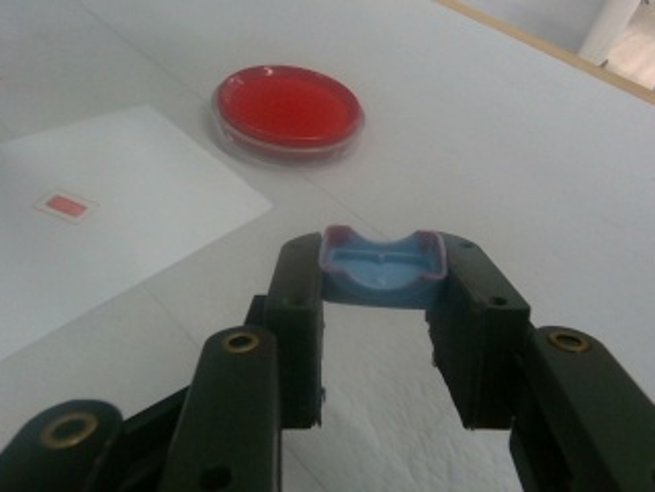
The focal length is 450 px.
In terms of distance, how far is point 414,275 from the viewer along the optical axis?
3.24 inches

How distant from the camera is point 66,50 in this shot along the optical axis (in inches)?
10.28

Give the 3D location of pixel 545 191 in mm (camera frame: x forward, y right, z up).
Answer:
(240, 119, 30)

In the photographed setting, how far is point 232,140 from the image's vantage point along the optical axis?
0.22 m

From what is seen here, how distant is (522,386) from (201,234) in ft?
0.47

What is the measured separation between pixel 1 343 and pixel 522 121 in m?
0.30

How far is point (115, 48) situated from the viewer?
27.2cm

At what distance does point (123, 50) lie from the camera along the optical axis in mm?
272

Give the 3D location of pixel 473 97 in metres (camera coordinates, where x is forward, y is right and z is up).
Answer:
(0.304, 0.101, 0.102)

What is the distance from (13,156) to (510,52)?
14.25 inches

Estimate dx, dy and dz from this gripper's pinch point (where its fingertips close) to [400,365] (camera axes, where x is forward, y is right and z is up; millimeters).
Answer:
(42, 14, -35)

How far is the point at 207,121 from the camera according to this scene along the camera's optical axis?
234 mm

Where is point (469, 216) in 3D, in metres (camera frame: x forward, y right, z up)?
(0.216, 0.070, 0.015)

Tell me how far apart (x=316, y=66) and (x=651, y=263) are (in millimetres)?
226

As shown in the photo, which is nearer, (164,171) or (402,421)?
(402,421)

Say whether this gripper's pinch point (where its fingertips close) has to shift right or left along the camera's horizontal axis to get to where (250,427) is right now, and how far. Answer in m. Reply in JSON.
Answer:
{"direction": "left", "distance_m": 0.019}

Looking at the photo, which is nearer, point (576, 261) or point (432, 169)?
point (576, 261)

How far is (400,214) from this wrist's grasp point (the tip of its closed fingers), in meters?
0.10

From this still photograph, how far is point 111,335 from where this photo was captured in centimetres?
14.6

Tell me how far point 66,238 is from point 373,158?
146mm

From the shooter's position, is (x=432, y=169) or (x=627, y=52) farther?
(x=627, y=52)

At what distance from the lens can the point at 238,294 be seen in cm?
16.4

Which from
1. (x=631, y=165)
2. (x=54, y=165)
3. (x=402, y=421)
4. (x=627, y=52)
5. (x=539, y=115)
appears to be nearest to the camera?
(x=402, y=421)

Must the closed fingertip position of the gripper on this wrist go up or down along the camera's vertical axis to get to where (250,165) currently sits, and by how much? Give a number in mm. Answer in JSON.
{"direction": "up", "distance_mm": 45}

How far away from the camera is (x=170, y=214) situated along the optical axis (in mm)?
186

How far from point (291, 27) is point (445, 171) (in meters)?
0.18

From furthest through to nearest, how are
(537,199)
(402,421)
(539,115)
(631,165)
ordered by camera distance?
1. (539,115)
2. (631,165)
3. (537,199)
4. (402,421)
